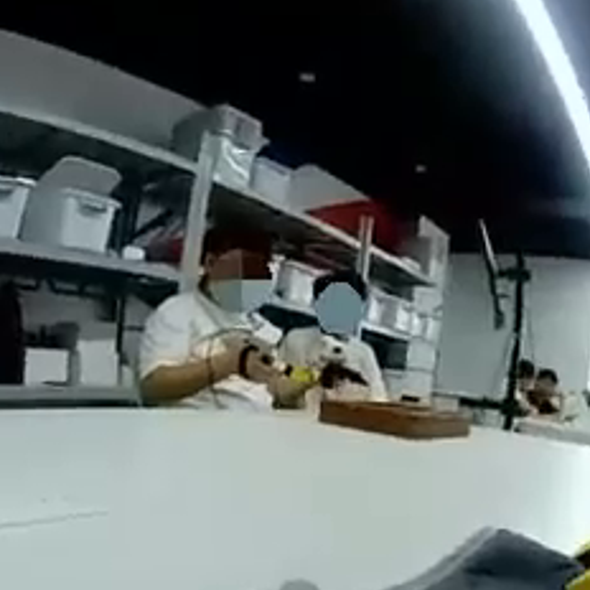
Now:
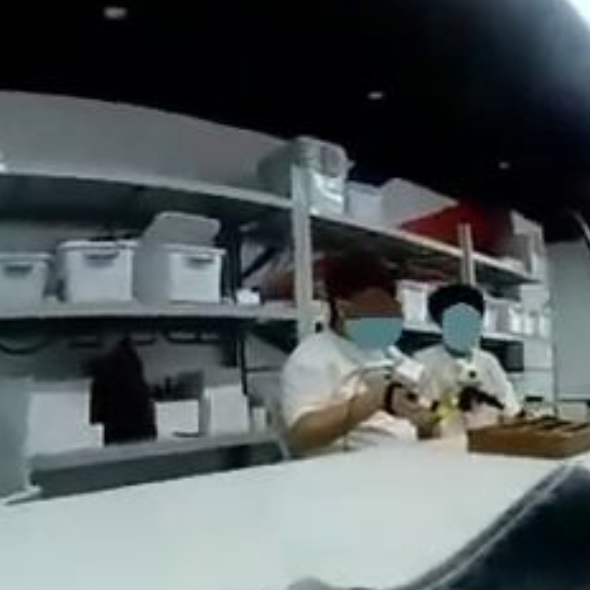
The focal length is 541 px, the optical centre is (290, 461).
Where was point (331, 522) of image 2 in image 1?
[145, 455]
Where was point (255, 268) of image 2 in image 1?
[149, 228]
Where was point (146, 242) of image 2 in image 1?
[44, 183]
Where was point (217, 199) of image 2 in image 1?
[123, 152]
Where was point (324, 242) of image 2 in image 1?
[221, 212]
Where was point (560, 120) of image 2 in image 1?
[487, 134]
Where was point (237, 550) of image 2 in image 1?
[37, 464]
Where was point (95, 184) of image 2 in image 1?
[7, 118]
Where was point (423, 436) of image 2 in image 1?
[281, 405]
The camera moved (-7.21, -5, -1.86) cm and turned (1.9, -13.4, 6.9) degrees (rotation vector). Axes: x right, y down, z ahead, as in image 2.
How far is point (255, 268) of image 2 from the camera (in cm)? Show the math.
In image 1: (149, 228)
Lens distortion: too large to triangulate
Depth by eye ≈ 312.2 cm
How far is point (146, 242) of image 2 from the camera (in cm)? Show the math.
In image 1: (44, 183)
Lens distortion: too large to triangulate
Depth by eye ≈ 214.3 cm
